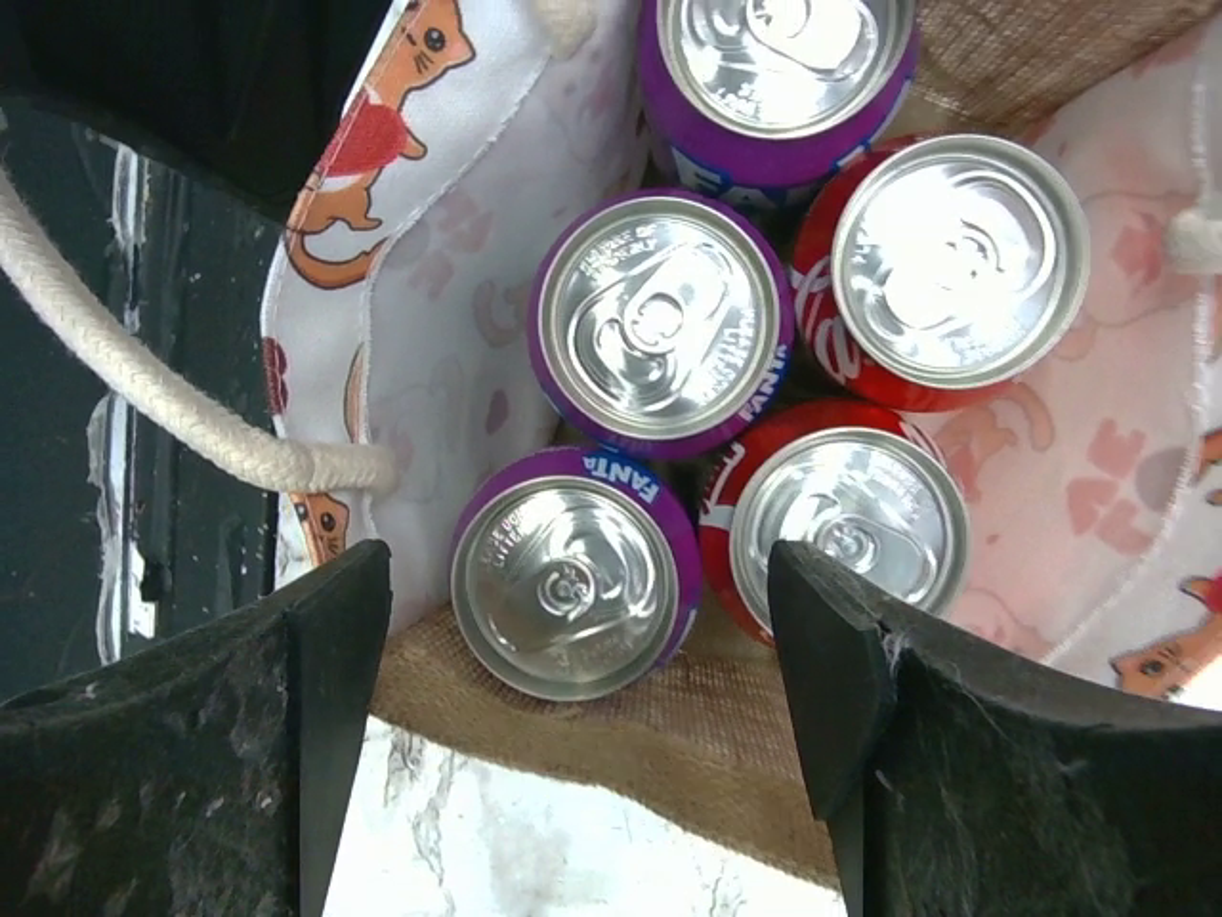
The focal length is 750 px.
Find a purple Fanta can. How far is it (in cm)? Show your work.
Pixel: (766, 90)
Endpoints: (646, 108), (898, 108)
Apparent size = 898 − 646 = 252 px
Real size ≈ 5.7 cm
Depth = focal length × real size / apparent size = 750 × 5.7 / 252 = 17.0 cm
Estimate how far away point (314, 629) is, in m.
0.106
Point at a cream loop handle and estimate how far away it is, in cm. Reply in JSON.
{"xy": [243, 449], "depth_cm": 13.7}
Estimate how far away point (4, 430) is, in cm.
31.1
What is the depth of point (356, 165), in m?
0.146
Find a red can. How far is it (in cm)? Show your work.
Pixel: (837, 476)
Endpoints: (700, 538), (958, 492)
Apparent size = √((958 − 700)² + (538 − 492)²) = 262 px
Real size ≈ 5.9 cm
Depth = focal length × real size / apparent size = 750 × 5.9 / 262 = 16.9 cm
